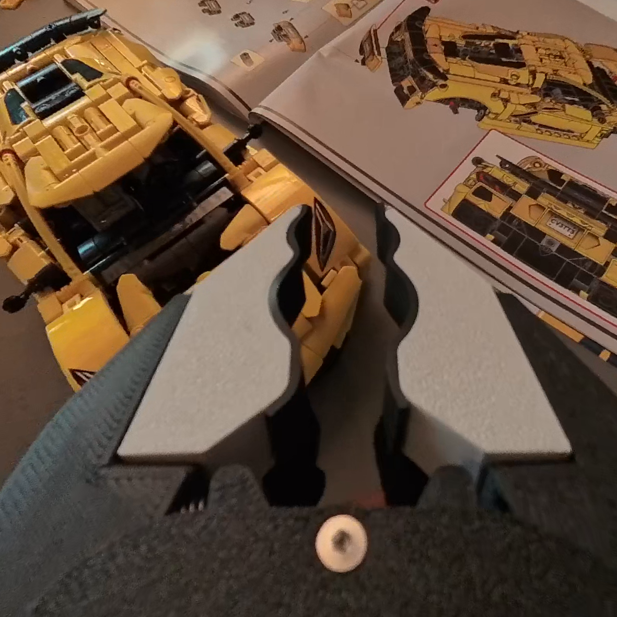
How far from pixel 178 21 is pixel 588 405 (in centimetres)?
38.0

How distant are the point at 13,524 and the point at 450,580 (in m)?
0.056

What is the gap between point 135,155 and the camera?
181mm

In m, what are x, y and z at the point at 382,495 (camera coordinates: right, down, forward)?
(0.031, 0.072, 0.177)

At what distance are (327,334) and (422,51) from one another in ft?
0.653

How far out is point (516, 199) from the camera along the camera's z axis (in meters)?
0.208

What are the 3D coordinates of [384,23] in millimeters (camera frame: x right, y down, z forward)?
(51, -189, 252)

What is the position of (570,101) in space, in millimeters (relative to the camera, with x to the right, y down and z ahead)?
(156, -122, 219)

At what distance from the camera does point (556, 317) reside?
0.608 ft

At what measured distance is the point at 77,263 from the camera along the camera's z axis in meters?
0.192

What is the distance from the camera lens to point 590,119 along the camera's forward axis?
0.703 ft

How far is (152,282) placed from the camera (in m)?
0.186

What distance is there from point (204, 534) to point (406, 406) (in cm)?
3.4

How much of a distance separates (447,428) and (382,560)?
0.023 metres

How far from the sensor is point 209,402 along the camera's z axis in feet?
0.248

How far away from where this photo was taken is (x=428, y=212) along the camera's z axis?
213mm

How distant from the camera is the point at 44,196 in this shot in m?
0.180
